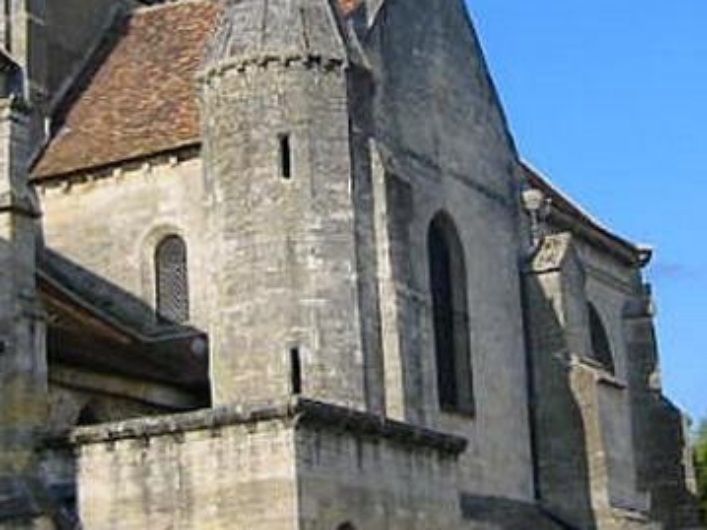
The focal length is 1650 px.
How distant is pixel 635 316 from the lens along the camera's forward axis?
104 ft

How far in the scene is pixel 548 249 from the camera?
87.2 ft

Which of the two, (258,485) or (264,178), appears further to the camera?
(264,178)

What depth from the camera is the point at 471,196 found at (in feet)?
83.7

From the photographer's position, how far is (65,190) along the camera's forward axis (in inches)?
996

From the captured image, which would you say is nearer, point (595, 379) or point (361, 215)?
point (361, 215)

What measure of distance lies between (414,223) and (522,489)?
4550 mm

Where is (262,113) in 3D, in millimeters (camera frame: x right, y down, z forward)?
(-1189, -1990, 21550)

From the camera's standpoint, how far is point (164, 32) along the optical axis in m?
29.2

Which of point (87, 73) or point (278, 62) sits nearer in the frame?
point (278, 62)

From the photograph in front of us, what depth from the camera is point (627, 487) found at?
85.6 feet

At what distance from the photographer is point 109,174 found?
24.8 metres

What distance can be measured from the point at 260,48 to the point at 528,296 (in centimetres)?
699

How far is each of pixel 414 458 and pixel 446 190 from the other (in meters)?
6.03

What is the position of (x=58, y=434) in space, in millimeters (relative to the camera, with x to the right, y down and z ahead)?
(-3386, 1933, 19064)

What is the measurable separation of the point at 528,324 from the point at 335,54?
6529 mm

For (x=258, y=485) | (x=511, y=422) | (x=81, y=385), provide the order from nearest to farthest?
(x=258, y=485)
(x=81, y=385)
(x=511, y=422)

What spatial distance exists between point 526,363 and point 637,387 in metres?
5.54

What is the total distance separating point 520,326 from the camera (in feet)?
85.8

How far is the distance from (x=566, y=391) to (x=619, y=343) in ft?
19.5

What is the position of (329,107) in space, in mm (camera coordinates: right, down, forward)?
(-311, -2072, 21594)

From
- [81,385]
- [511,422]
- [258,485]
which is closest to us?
[258,485]

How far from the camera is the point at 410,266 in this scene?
22.4m
